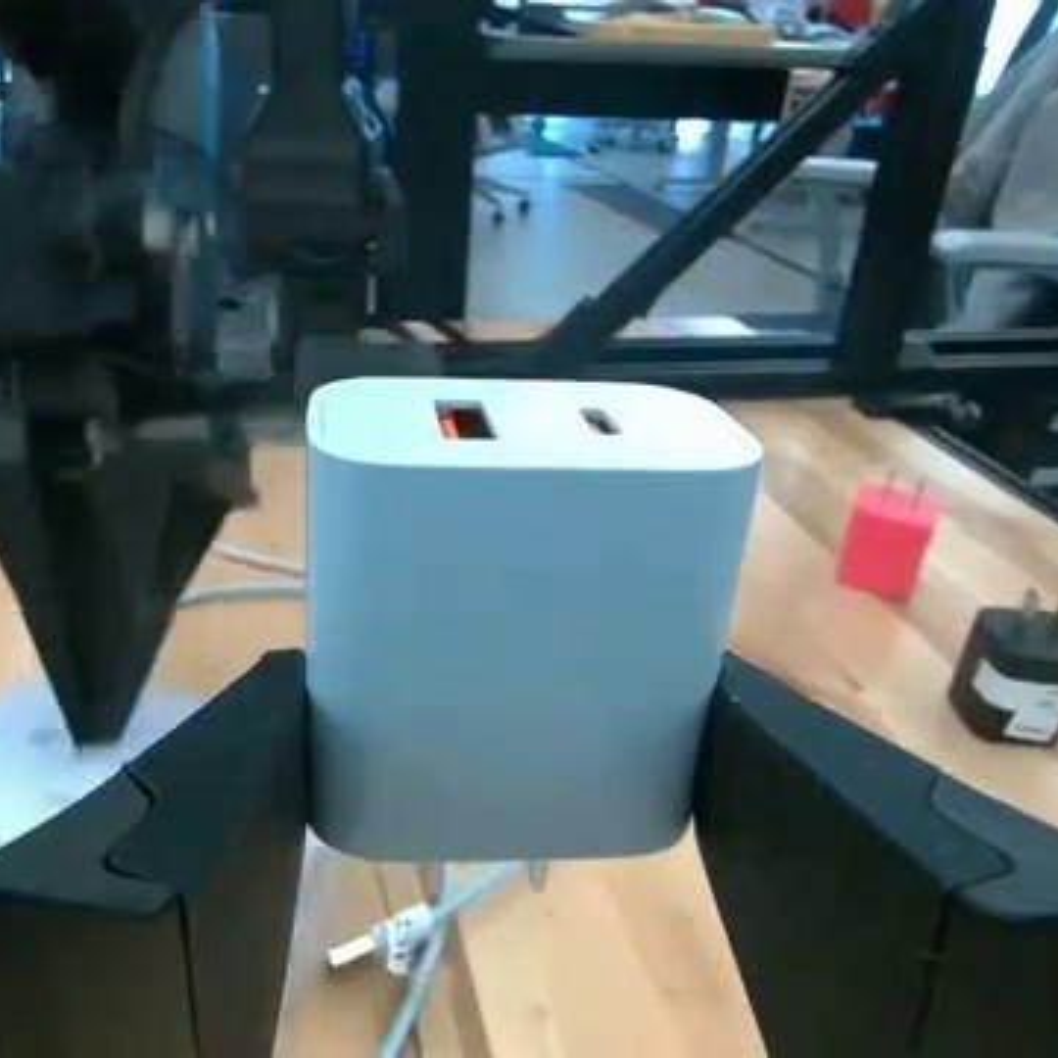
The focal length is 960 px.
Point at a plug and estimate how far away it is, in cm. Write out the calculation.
Position in the image: (1030, 659)
Opposite edges: (1000, 738), (1046, 611)
Size in the image = √((1046 - 1000)² + (738 - 611)²) = 135 px
Actual size ≈ 4.9 cm
Distance from the camera = focal length × actual size / size in the image = 960 × 4.9 / 135 = 34.8 cm
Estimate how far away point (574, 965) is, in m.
0.255
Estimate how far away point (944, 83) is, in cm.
55.7
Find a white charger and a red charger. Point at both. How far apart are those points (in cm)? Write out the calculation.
White charger: at (524, 504), depth ≈ 8.4 cm
Red charger: at (897, 515), depth ≈ 41.9 cm
Difference across the image ≈ 20.2 cm
Depth difference = 41.9 - 8.4 = 33.5 cm
Straight-line distance = √(difference across the image² + depth difference²) = √(20.2² + 33.5²) = 39.1 cm
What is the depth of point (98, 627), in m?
0.235
